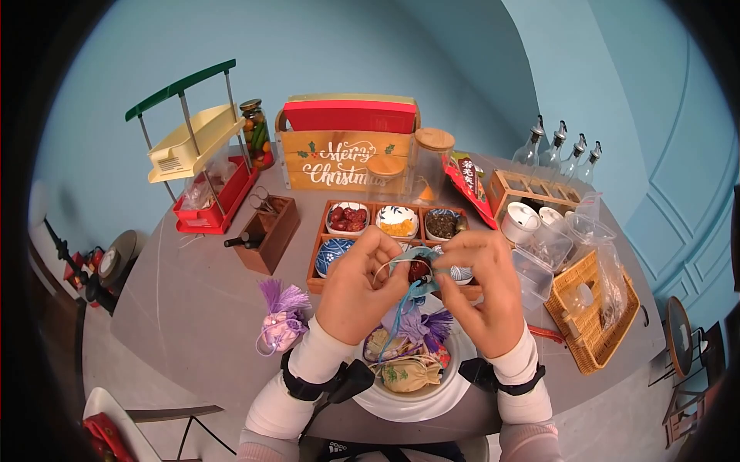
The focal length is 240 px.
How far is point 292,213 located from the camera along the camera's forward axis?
1.601 ft

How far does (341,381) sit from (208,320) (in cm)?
35.3

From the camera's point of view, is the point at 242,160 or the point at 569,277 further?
the point at 242,160

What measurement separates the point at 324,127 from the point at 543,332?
2.152 feet

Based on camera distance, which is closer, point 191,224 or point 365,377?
point 365,377

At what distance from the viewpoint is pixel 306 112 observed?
43.1 cm

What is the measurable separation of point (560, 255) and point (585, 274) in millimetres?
142

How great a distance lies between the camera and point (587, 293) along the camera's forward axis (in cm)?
36.4

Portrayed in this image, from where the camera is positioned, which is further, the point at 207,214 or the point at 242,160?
the point at 242,160

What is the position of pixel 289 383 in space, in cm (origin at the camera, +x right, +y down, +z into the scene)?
(-10.0, 14.7, 19.0)

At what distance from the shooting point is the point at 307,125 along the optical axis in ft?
1.58

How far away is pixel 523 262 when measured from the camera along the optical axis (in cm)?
48.6

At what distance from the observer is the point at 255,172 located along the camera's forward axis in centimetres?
65.3

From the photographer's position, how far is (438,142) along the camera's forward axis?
435 mm

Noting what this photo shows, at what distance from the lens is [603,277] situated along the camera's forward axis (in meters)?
0.39

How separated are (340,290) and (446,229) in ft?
1.18

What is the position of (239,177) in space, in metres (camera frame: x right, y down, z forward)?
(-0.445, -0.179, 0.589)

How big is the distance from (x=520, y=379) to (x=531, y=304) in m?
0.29

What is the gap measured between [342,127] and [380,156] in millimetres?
112

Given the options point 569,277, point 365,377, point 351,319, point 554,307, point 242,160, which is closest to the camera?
point 351,319

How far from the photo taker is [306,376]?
18.3 cm

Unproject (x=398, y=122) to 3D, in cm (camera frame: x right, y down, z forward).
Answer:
(2.1, -24.9, 47.0)

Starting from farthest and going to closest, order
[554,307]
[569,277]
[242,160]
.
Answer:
[242,160] > [569,277] > [554,307]
